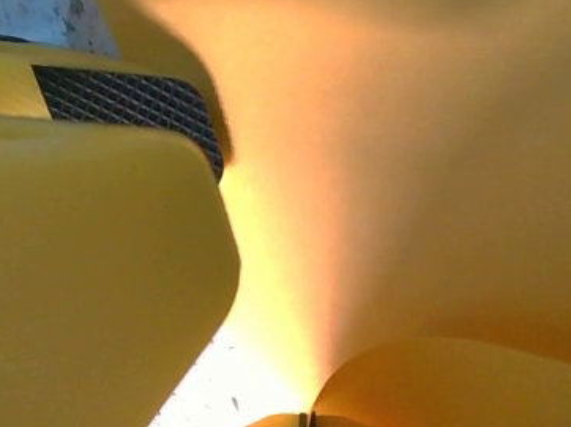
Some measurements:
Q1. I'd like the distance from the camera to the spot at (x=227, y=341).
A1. Approx. 11.2 centimeters

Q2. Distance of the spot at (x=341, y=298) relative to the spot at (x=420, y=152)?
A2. Approx. 2.8 centimeters

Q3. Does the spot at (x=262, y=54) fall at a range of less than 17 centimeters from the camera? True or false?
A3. True

